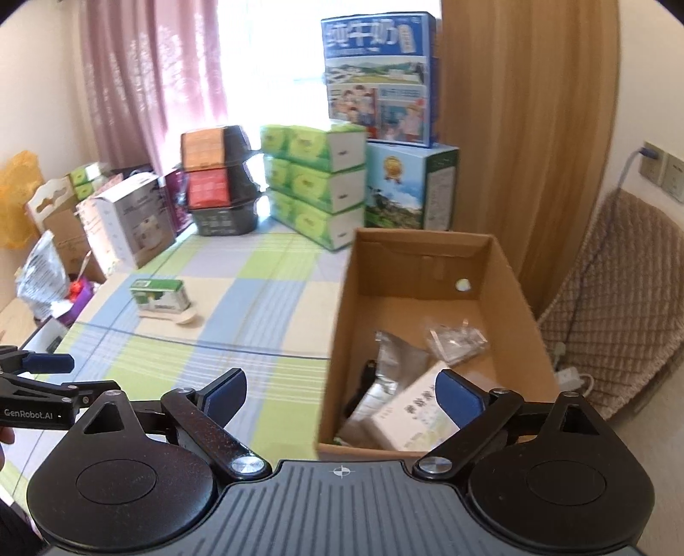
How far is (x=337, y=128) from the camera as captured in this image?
50.9 cm

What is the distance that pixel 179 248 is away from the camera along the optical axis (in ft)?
2.340

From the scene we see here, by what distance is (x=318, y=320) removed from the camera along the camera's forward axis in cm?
51.0

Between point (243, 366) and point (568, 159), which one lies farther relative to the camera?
point (568, 159)

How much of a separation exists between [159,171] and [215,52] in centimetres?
72.8

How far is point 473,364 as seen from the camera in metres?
0.419

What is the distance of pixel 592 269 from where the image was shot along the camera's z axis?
0.630 metres

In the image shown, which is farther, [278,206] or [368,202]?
[278,206]

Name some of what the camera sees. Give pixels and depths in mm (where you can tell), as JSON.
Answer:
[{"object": "white carton", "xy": [417, 421], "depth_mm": 295}, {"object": "small green box", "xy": [160, 295], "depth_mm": 508}, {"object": "checked tablecloth", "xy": [265, 317], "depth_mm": 523}, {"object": "clear packet", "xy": [455, 340]}, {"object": "cardboard box", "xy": [342, 342]}, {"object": "silver pouch", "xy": [396, 368], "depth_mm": 357}]

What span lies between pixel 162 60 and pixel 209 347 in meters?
1.612

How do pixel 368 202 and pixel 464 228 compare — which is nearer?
pixel 368 202

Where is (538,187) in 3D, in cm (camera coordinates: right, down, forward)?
(51.1, -28.1, 68.1)

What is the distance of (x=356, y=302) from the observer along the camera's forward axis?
499 mm

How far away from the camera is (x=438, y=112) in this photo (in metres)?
0.596

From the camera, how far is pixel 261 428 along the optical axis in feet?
1.204

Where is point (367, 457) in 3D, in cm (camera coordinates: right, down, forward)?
(1.9, 11.9, 21.4)

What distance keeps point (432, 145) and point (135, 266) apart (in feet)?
2.327

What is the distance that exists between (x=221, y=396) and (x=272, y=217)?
73.9 cm
